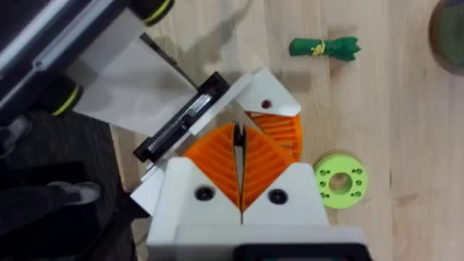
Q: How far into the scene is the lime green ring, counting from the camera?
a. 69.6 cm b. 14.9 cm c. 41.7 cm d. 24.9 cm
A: c
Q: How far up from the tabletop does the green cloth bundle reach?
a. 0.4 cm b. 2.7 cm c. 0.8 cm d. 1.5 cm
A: b
